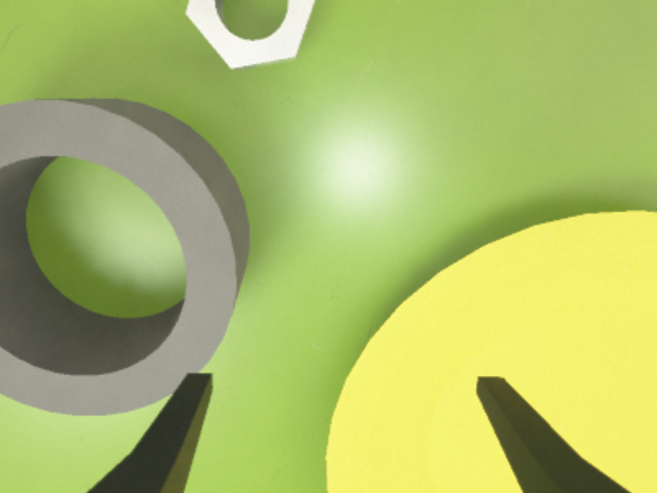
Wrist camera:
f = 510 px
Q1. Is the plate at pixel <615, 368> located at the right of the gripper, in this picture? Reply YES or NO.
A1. YES.

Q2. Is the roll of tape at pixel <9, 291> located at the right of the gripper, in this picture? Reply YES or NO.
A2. NO.

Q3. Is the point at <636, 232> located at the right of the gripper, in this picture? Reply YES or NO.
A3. YES.

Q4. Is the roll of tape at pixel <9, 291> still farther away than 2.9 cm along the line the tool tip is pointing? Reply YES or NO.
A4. YES.

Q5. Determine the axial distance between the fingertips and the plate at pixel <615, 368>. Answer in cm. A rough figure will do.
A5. Around 8 cm.

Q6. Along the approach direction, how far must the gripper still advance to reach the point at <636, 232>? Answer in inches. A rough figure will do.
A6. Around 3 in.

